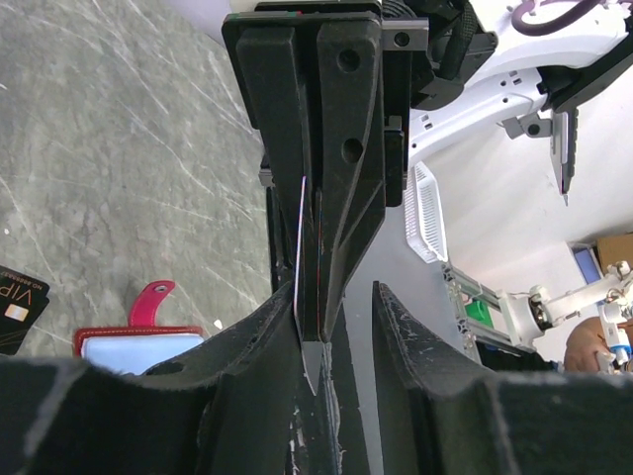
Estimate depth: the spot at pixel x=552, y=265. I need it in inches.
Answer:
91.6 inches.
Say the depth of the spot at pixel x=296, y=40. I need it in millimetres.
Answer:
158 millimetres.
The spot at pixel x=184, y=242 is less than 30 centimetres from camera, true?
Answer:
Nope.
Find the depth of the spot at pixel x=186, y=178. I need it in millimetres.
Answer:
471 millimetres.
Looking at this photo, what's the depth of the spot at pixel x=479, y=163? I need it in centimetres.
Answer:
139.9 centimetres.
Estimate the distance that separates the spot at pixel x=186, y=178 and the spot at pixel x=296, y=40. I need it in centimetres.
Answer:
34.0 centimetres.
